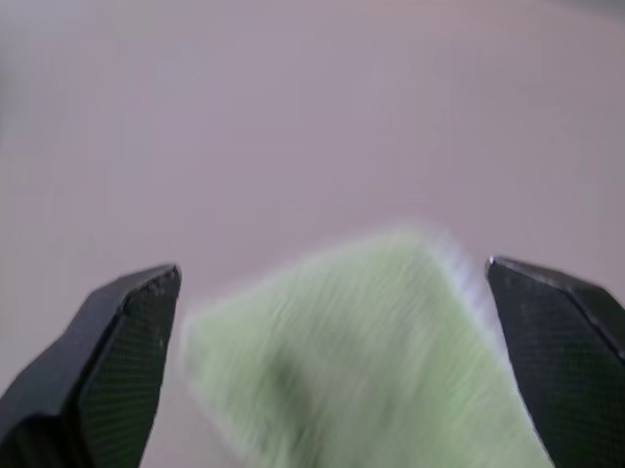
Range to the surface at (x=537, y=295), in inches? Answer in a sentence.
In camera coordinates, the surface at (x=537, y=295) has a depth of 3.3 inches.
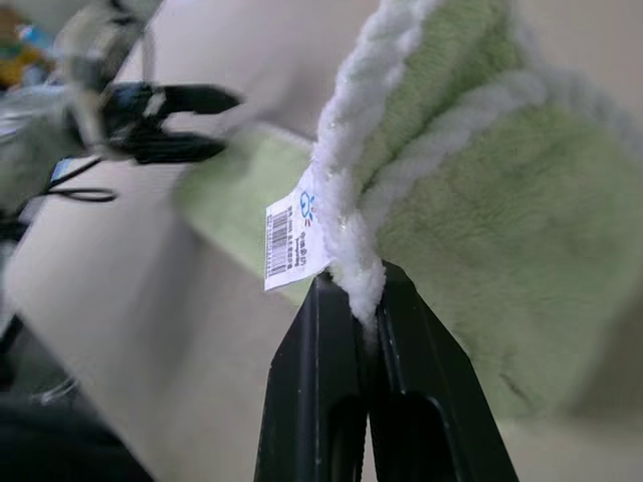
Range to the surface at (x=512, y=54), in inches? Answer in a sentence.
In camera coordinates, the surface at (x=512, y=54) has a depth of 3.7 inches.
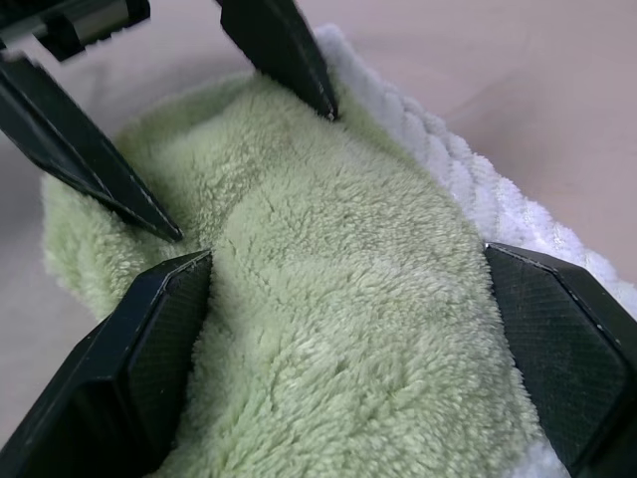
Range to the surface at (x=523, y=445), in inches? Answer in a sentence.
In camera coordinates, the surface at (x=523, y=445) has a depth of 2.7 inches.
